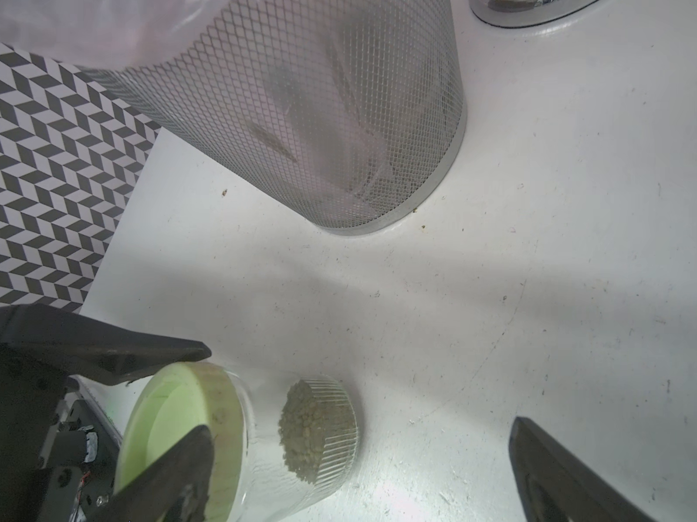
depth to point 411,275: 22.9 cm
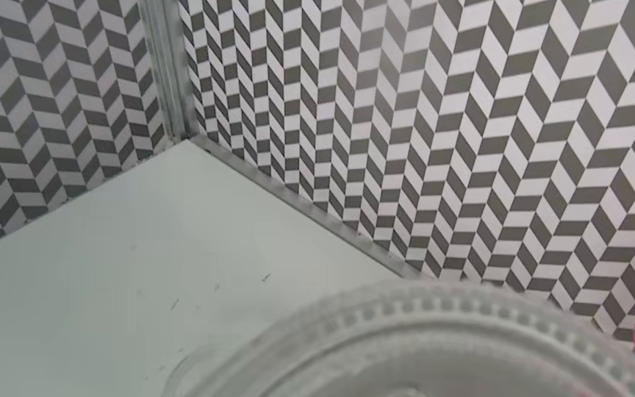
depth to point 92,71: 62.4 cm
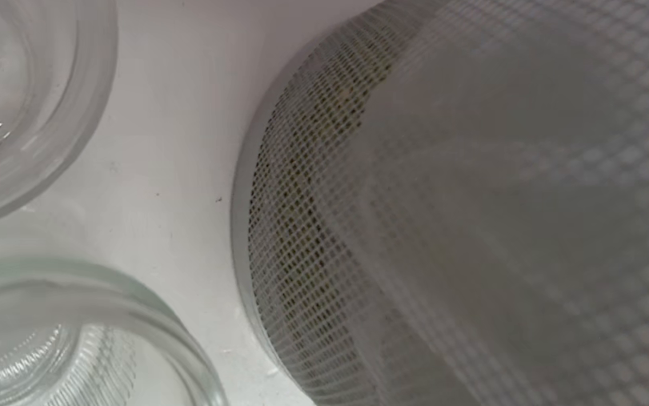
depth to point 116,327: 21.5 cm
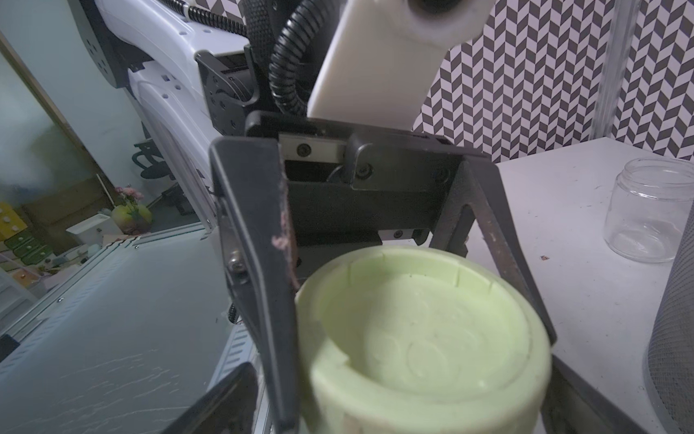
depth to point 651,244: 31.8 cm
